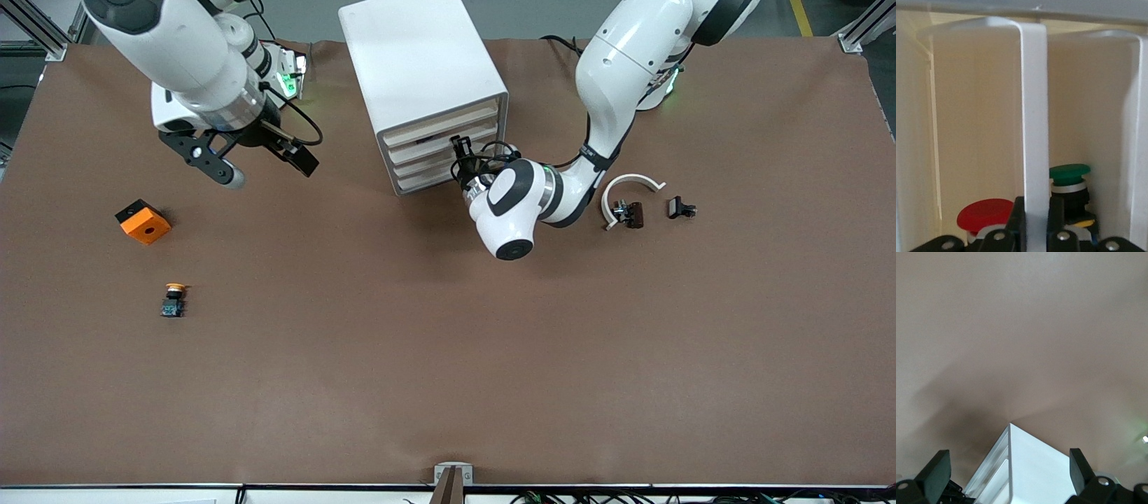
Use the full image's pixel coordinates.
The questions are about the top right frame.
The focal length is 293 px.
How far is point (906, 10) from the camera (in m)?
0.121
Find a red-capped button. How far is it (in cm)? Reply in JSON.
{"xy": [985, 215], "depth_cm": 20.2}
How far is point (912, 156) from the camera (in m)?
0.153
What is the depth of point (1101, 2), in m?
0.137
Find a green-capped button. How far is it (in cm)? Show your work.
Location: (1070, 176)
Edge pixels: (1068, 164), (1071, 184)
Apparent size = sqrt((1071 - 1068)**2 + (184 - 164)**2) = 20 px
Physical size ~ 1.6 cm
Distance = focal length * physical size / apparent size = 293 * 1.6 / 20 = 23.4 cm
